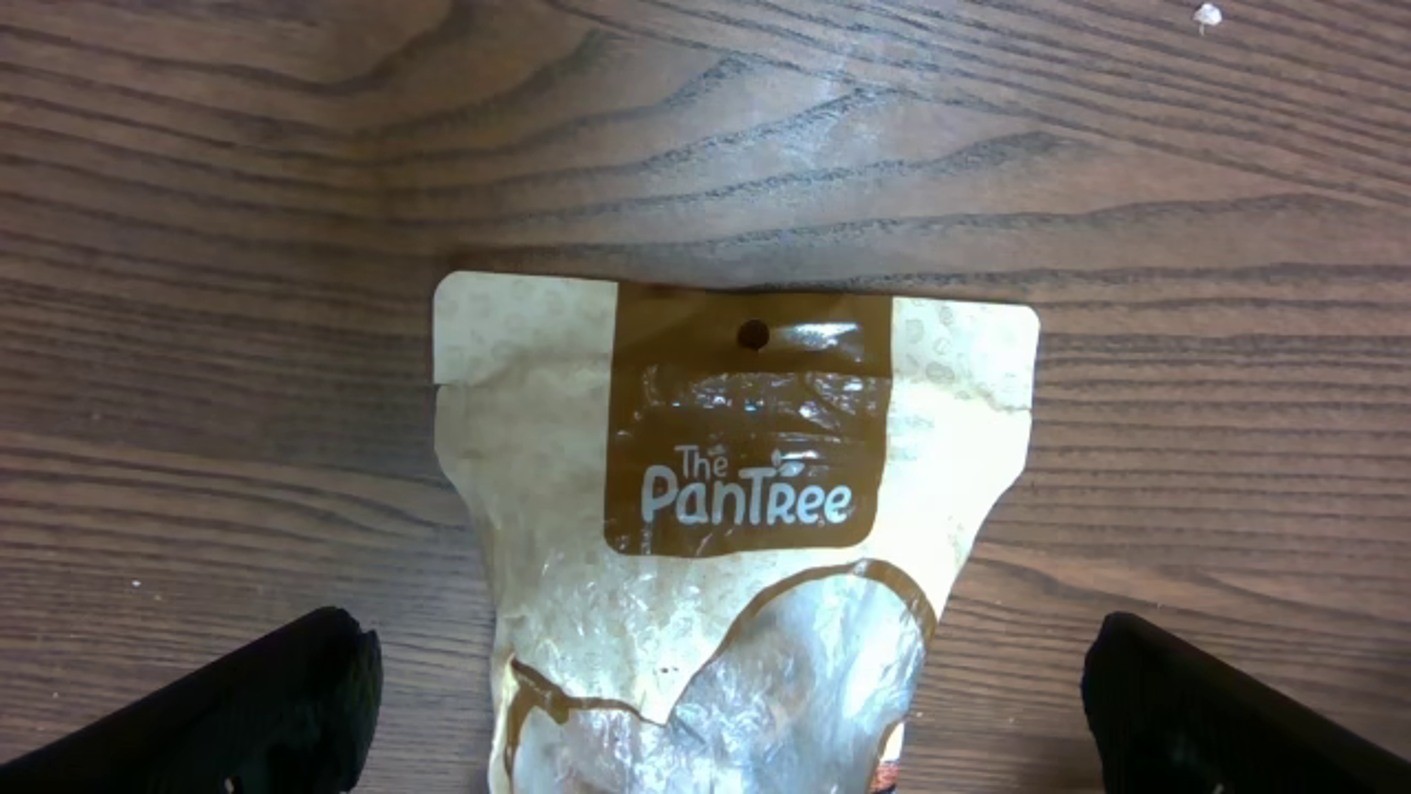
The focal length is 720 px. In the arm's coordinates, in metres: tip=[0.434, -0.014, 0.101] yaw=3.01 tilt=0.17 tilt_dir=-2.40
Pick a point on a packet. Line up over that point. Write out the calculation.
Packet: pixel (733, 459)
Spot straight below the gripper: (668, 431)
Gap right in the picture: about 0.015 m
Gap up in the picture: about -0.008 m
Picture right, in the arm's axes = (cos(yaw), sin(yaw)) = (cos(3.01), sin(3.01)) = (-0.991, 0.131)
Picture up, in the arm's axes = (-sin(yaw), cos(yaw)) = (-0.131, -0.991)
Move = gap right * picture right + gap up * picture up = 0.015 * (-0.991, 0.131) + (-0.008) * (-0.131, -0.991) = (-0.014, 0.010) m
New position = tip + move = (0.434, -0.014) + (-0.014, 0.010) = (0.420, -0.004) m
Length of the move = sqrt((-0.014)^2 + 0.010^2) = 0.017 m
Lined up before the move (within 0.02 m)? 0.017 < 0.02, so yes
